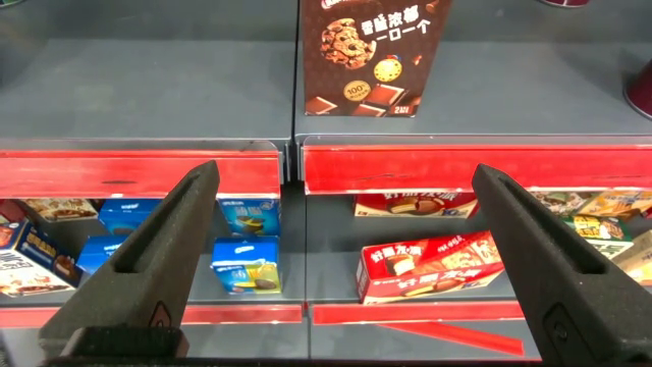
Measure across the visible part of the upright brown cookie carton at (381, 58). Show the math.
Real size: about 9.1 cm
Opposite edges: (304, 58), (434, 58)
Size in the image = 434 - 304 = 130 px
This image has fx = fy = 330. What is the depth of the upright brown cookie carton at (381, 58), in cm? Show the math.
Depth = focal length * real size / size in the image = 330 * 9.1 / 130 = 23.1 cm
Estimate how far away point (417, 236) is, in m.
0.639
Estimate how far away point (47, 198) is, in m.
0.263
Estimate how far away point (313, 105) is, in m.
0.267
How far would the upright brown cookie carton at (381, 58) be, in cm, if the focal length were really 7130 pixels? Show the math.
Depth = focal length * real size / size in the image = 7130 * 9.1 / 130 = 499.1 cm
